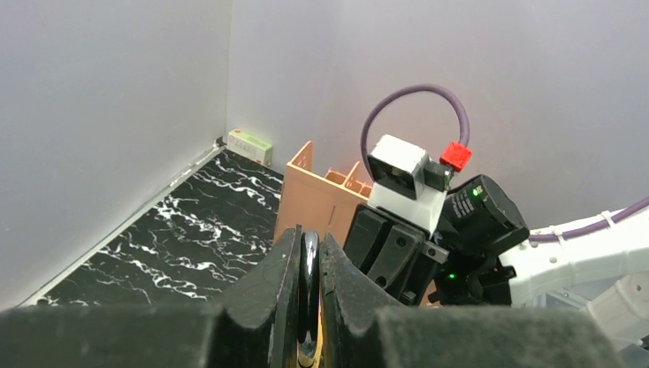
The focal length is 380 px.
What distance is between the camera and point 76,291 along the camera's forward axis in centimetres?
61.3

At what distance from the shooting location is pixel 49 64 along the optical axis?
1.644 ft

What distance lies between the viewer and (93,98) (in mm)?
583

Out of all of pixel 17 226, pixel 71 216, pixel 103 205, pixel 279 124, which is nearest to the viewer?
pixel 17 226

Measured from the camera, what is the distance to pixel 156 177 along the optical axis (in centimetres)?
80.4

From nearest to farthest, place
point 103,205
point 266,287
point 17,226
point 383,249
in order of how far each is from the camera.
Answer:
point 266,287 → point 383,249 → point 17,226 → point 103,205

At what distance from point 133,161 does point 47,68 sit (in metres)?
0.246

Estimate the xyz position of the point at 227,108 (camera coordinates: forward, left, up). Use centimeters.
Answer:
(95.3, 24.3, 18.9)

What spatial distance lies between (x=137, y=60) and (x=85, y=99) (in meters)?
0.113

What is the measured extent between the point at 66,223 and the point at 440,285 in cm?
60.2

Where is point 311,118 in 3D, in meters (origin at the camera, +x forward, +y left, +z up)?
(0.862, 0.029, 0.148)

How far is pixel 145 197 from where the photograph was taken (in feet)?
2.572

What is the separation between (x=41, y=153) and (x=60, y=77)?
0.372ft

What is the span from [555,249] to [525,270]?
0.038 meters

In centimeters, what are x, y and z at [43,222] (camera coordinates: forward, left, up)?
(58.3, 44.2, -6.0)

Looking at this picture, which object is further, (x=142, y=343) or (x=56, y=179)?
(x=56, y=179)

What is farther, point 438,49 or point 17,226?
point 438,49

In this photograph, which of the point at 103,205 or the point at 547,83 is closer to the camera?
the point at 547,83

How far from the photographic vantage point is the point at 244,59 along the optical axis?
33.69 inches

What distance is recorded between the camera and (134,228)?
73.0 cm

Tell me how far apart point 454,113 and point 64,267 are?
751 millimetres

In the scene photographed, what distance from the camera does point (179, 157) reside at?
85.4cm

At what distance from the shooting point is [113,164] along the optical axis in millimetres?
676
